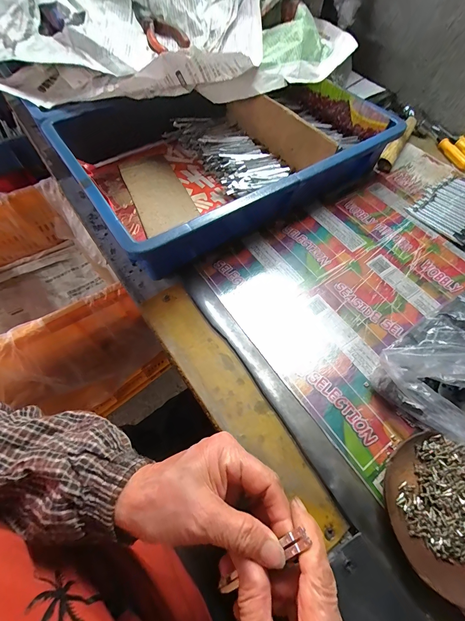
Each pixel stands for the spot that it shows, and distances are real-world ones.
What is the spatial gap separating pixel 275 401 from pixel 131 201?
13.11 inches

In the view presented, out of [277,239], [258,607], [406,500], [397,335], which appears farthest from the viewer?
[277,239]

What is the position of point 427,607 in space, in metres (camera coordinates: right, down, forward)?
(0.142, 0.217, 0.213)

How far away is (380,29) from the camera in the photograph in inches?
20.83

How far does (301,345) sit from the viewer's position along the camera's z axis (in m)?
0.32

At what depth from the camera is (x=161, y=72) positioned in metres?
0.38

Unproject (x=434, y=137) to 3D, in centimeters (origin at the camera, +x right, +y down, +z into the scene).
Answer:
(36.0, -30.8, 51.8)

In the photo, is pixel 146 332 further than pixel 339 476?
Yes

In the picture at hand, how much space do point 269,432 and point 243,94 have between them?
0.47m

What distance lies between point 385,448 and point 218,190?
381 millimetres

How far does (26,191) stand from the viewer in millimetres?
588

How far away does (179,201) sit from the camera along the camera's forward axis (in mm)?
423

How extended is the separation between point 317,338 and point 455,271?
0.706 ft

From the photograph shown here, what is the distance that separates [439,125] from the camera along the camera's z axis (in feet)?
1.72

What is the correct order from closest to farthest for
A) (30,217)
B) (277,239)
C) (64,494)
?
(64,494)
(277,239)
(30,217)

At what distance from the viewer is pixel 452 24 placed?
0.45 metres

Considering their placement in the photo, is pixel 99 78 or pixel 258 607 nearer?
pixel 258 607

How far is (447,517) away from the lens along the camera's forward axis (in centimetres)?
23.3

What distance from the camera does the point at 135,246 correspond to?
28.5 centimetres

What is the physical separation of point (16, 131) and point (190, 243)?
63.9 centimetres

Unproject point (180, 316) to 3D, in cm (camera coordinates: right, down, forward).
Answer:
(-5.9, 0.7, 33.2)

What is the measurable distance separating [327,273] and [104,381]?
1.677 ft
